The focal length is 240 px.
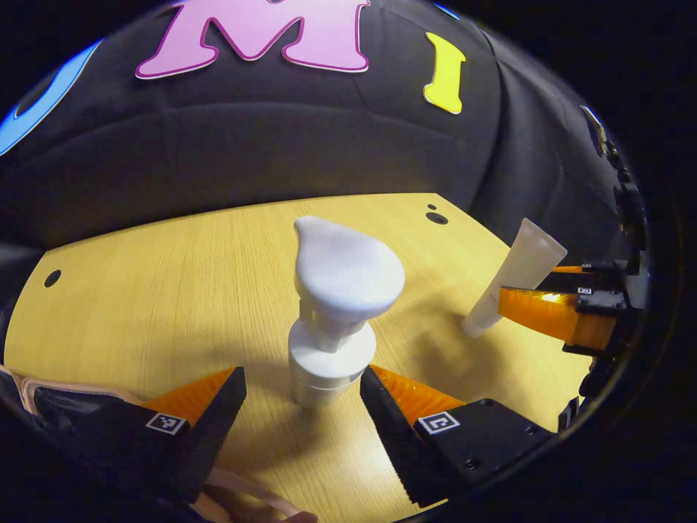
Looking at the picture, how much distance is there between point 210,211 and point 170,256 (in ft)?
0.39

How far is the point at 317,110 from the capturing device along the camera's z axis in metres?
0.29

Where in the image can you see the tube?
[518, 276]

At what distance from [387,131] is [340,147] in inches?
4.24

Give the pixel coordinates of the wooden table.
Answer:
(165, 290)

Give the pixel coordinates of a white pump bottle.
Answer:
(332, 319)

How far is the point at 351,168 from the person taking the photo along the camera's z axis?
418 millimetres

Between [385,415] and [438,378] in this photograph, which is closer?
[385,415]

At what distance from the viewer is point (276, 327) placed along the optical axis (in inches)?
9.45

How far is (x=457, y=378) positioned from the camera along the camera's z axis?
221 mm

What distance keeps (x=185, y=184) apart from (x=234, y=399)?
34.0cm

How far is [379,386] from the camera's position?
4.43 inches

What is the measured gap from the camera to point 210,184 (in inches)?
11.85

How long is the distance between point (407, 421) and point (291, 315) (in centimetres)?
20.2

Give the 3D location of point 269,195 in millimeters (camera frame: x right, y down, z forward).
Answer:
(-133, -132, 377)

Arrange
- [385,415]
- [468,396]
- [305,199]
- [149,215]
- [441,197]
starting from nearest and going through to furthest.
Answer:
1. [385,415]
2. [468,396]
3. [149,215]
4. [305,199]
5. [441,197]

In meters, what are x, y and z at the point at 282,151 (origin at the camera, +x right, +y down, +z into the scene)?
(-0.095, -0.197, 0.321)

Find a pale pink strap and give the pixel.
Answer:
[253,487]

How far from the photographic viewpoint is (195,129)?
21.9 centimetres

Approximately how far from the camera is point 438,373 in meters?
0.23
